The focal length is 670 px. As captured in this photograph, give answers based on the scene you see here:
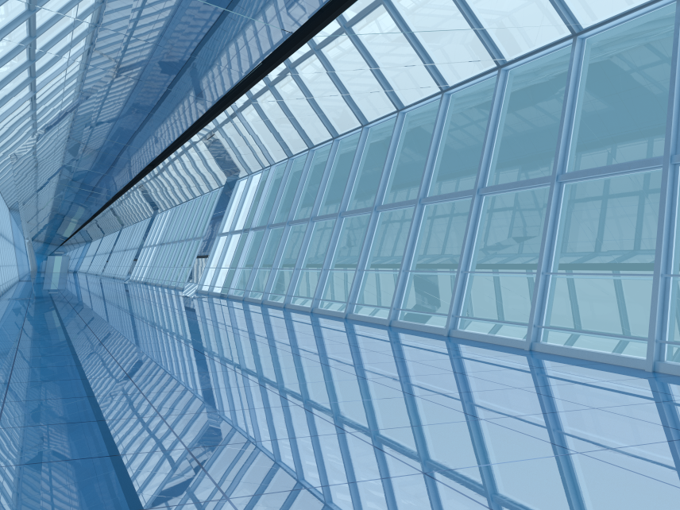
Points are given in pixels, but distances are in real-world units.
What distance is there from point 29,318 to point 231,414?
1052cm

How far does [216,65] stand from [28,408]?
16.7 ft

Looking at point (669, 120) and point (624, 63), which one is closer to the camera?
point (669, 120)

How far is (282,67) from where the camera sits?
894cm

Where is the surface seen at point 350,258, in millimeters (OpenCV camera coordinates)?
(549, 108, 35715)

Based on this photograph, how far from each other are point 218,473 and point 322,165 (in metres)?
35.7

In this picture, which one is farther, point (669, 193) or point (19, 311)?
point (19, 311)

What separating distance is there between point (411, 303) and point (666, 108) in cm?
2877

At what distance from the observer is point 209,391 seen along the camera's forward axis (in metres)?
6.28

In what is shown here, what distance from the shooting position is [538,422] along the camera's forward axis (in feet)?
16.7

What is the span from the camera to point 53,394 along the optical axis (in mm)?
6123

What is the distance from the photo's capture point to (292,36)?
7.87 meters

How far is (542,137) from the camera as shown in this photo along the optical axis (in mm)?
46406

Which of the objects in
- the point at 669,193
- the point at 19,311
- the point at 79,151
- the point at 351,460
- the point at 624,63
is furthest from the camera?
the point at 624,63

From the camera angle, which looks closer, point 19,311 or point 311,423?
point 311,423

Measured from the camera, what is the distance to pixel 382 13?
6.99m

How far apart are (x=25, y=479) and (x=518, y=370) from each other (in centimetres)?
500

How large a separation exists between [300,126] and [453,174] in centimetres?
2710

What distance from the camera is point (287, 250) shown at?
37.1 meters

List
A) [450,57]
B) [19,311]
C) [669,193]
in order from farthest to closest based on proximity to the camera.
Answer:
1. [19,311]
2. [450,57]
3. [669,193]

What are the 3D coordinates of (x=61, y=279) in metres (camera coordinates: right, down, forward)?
(-20.61, 1.49, 53.66)

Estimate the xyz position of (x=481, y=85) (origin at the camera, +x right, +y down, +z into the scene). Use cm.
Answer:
(973, -1120, 4486)

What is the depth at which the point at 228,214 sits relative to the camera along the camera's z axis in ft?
80.6
